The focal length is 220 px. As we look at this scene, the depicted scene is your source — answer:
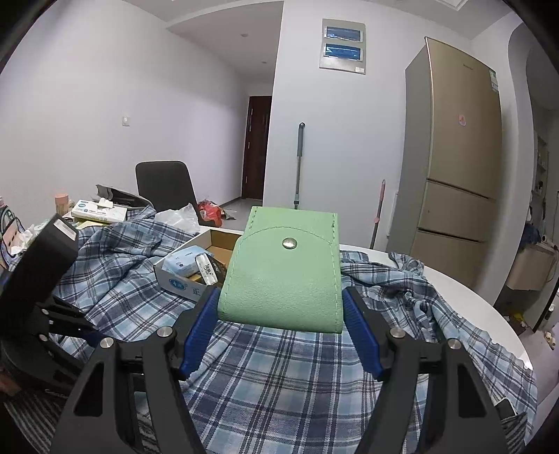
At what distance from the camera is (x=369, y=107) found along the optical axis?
46.73 inches

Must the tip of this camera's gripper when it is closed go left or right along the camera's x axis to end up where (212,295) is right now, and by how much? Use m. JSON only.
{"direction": "left", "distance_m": 0.036}

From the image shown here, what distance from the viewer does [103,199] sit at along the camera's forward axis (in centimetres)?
47.1

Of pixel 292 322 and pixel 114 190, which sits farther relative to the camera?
pixel 114 190

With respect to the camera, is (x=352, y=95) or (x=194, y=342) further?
(x=352, y=95)

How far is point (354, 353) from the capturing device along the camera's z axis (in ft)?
0.730

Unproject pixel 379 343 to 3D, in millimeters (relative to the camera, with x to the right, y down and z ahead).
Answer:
(38, 42, 67)

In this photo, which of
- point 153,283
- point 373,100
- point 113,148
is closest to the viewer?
point 153,283

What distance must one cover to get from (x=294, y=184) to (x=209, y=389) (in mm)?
1422

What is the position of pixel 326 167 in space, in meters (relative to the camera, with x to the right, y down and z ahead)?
(0.327, -0.451, 1.397)

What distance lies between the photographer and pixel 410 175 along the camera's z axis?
1073 mm

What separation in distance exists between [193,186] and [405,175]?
2.538 meters

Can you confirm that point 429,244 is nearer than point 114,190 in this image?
No

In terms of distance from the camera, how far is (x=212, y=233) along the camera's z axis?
45.5 centimetres

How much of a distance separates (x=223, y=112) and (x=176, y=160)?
135.8cm

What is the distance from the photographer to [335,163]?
1.372 m

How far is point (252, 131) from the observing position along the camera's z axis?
3.969 metres

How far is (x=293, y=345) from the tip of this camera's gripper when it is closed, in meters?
0.149

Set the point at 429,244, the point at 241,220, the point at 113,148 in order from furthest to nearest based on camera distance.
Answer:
the point at 241,220, the point at 113,148, the point at 429,244

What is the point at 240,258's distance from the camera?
0.136 m

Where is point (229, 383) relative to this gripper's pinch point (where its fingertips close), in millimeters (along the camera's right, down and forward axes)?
(-51, 116, 46)

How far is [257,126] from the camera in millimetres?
3919

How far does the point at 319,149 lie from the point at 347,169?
235 mm

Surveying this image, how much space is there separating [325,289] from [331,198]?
1.403 m

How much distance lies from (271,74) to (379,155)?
3056mm

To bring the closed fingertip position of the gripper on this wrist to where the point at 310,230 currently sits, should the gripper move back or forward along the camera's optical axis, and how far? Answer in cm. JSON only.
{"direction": "forward", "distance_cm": 2.4}

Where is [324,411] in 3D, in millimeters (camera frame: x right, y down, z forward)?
(44, 170, 148)
